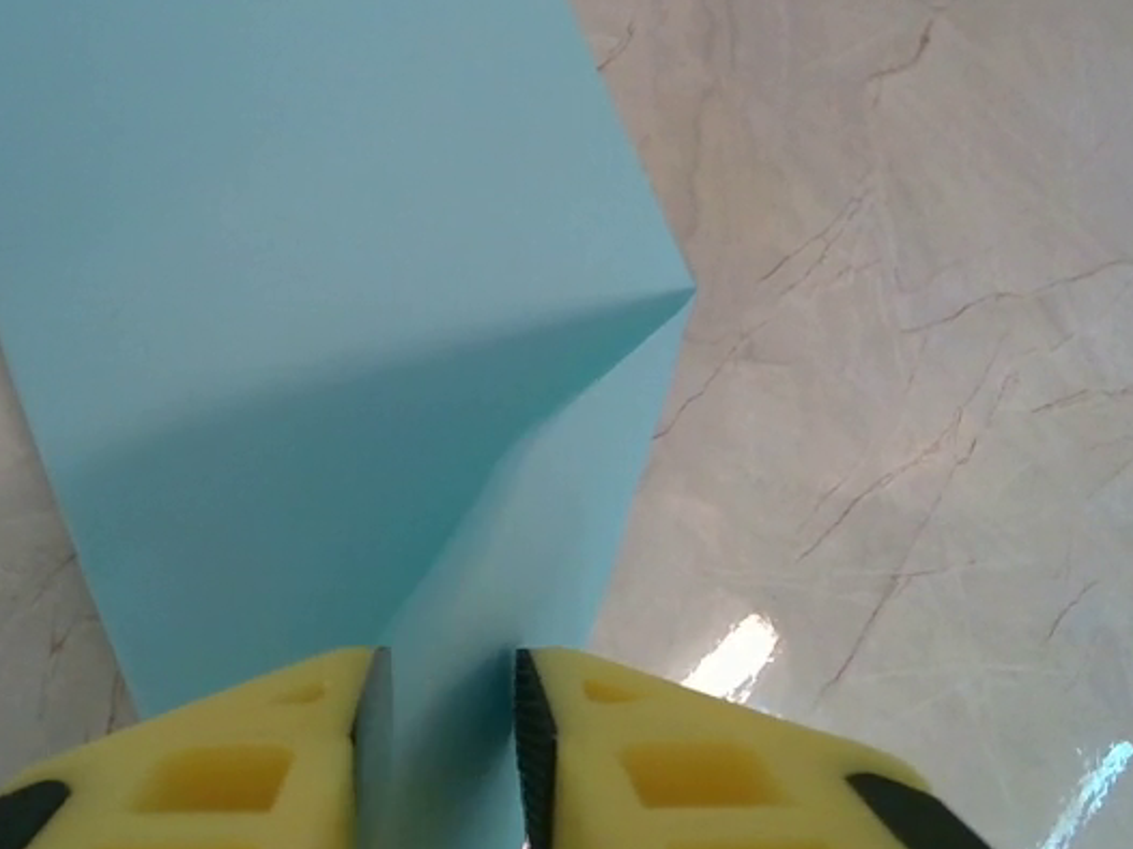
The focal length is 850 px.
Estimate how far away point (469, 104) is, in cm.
13.9
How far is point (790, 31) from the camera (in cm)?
16.8
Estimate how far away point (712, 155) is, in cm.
15.5
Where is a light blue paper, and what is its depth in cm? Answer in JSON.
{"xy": [327, 271], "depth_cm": 12.5}
